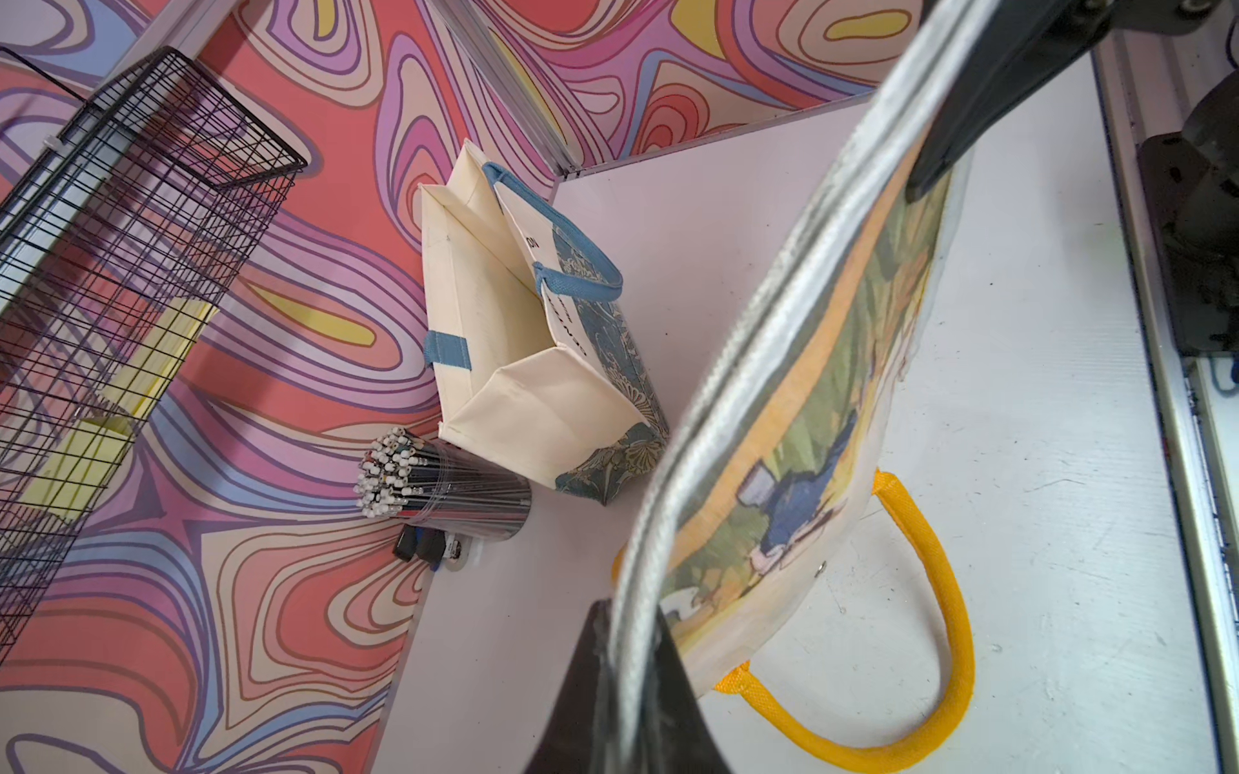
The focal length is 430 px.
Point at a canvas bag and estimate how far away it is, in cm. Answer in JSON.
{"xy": [548, 401], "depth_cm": 35.4}
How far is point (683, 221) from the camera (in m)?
0.625
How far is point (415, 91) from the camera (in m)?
0.600
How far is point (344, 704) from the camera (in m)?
0.529
